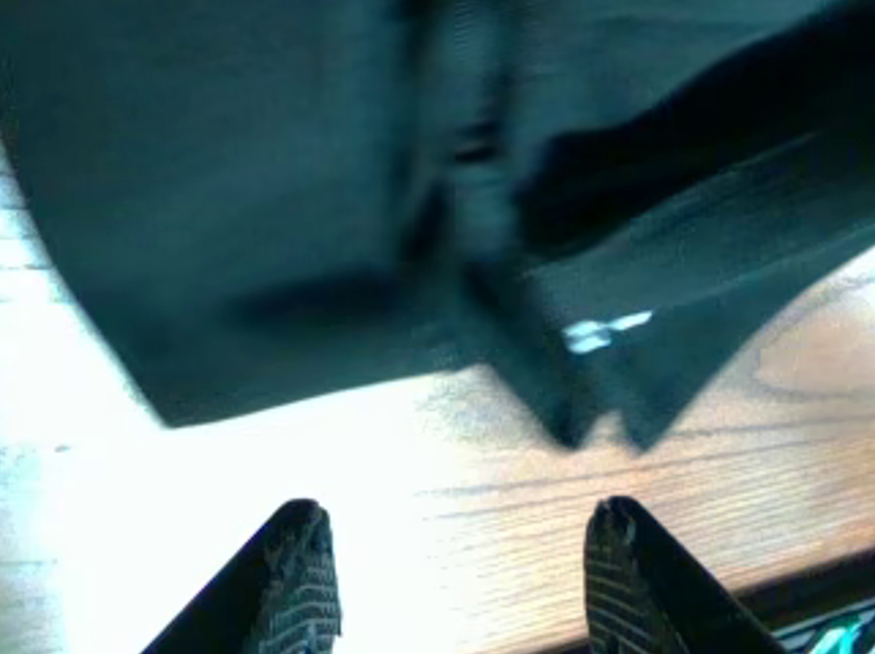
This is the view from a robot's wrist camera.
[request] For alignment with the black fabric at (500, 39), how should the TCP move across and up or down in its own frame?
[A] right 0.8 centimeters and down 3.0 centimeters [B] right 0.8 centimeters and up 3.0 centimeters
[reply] B
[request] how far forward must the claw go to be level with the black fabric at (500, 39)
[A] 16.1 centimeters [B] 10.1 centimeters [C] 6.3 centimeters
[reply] B
